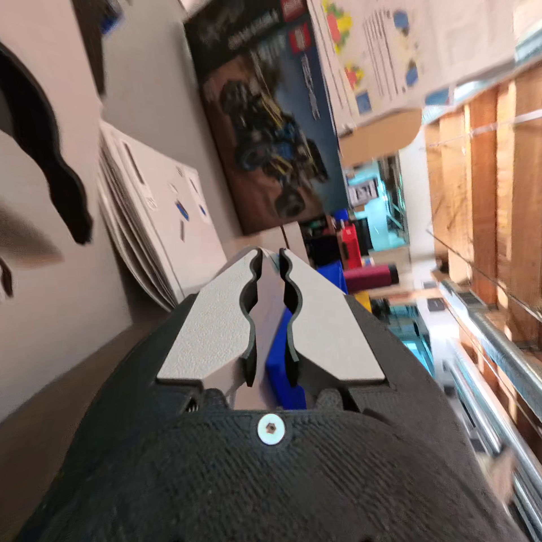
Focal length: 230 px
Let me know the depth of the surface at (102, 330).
The distance from the camera to the surface at (102, 330) is 130 millimeters.
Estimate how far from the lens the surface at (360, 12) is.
In camera coordinates, the surface at (360, 12) has a depth of 350 millimeters.
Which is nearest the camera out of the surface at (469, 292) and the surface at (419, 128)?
In the comparison between the surface at (469, 292) and the surface at (419, 128), the closer to the camera is the surface at (419, 128).
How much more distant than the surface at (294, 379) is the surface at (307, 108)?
The range offset of the surface at (307, 108) beyond the surface at (294, 379) is 169 millimeters.
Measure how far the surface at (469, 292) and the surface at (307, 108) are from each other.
The Euclidean distance from the surface at (469, 292) to the surface at (307, 108) measures 6175 millimeters.
